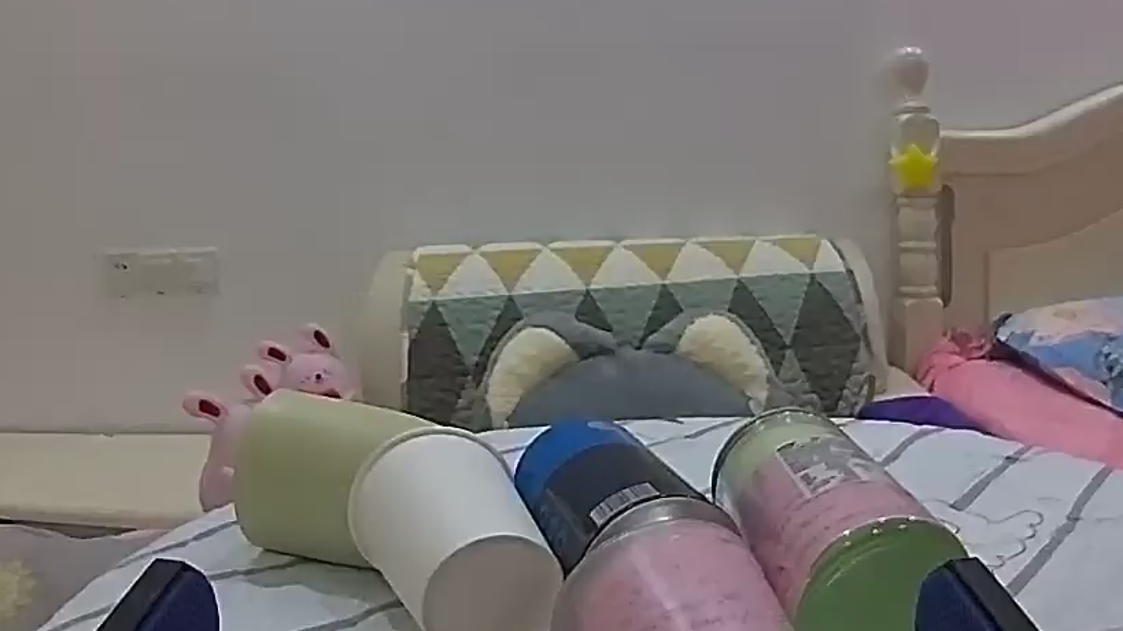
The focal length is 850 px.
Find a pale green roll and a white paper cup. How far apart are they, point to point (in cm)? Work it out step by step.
Pale green roll: at (302, 447), depth ≈ 35.9 cm
White paper cup: at (439, 516), depth ≈ 28.8 cm
Gap across the image ≈ 7.3 cm
Depth gap = 35.9 − 28.8 = 7.1 cm
Distance = √(gap across the image² + depth gap²) = √(7.3² + 7.1²) = 10.2 cm
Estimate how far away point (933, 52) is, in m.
1.25
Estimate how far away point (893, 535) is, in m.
0.24
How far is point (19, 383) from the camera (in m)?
1.43
